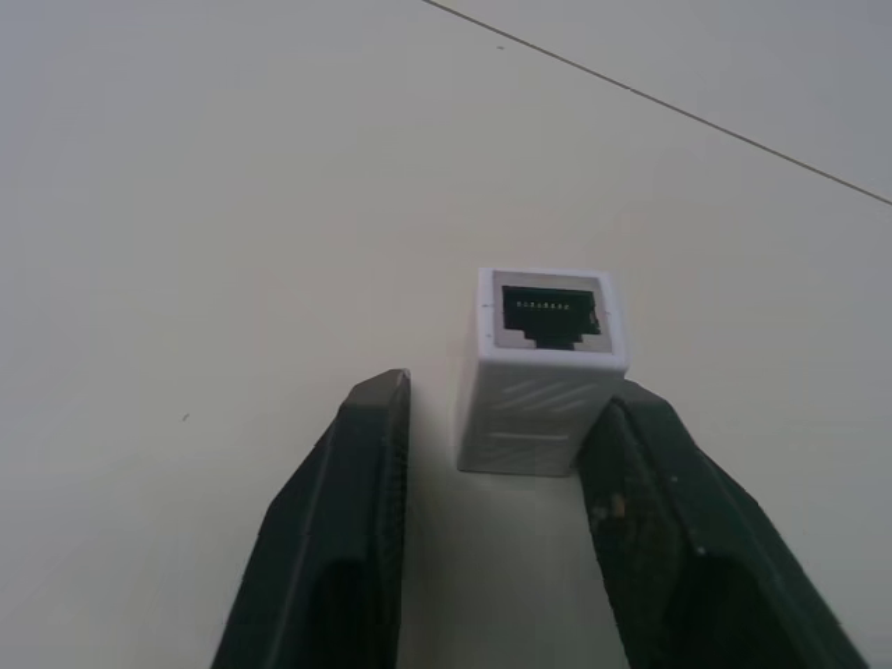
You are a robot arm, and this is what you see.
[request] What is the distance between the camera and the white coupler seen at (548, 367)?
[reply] About 7.2 cm
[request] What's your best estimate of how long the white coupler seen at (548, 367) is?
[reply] About 3.4 cm
